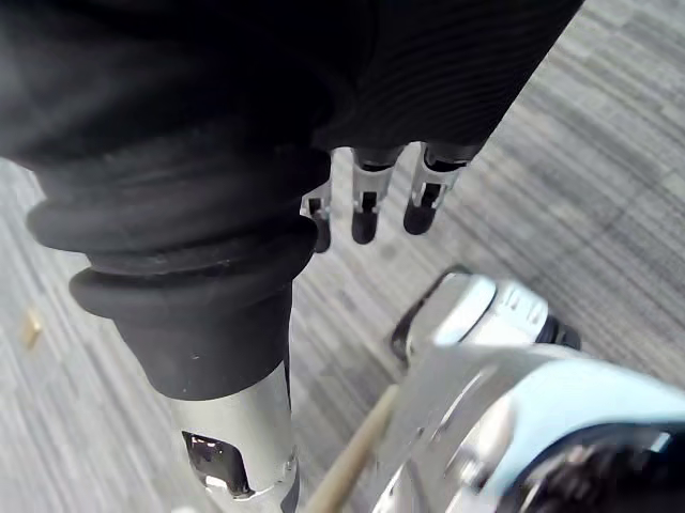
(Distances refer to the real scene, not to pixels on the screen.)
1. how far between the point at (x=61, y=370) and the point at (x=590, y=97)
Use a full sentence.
The point at (x=590, y=97) lies at a distance from the point at (x=61, y=370) of about 1422 millimeters.
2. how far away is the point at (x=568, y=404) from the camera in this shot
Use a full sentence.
The range from the camera to the point at (x=568, y=404) is 149 millimeters.
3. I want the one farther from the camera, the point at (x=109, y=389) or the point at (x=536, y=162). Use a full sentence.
Between the point at (x=536, y=162) and the point at (x=109, y=389), the one that lies farther from the camera is the point at (x=109, y=389).
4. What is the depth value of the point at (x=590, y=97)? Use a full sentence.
The point at (x=590, y=97) is at a depth of 526 millimeters.
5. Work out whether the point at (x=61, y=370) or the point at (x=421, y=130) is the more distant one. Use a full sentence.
Between the point at (x=61, y=370) and the point at (x=421, y=130), the one lying at greater depth is the point at (x=61, y=370).
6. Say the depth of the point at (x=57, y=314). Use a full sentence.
The depth of the point at (x=57, y=314) is 964 millimeters.
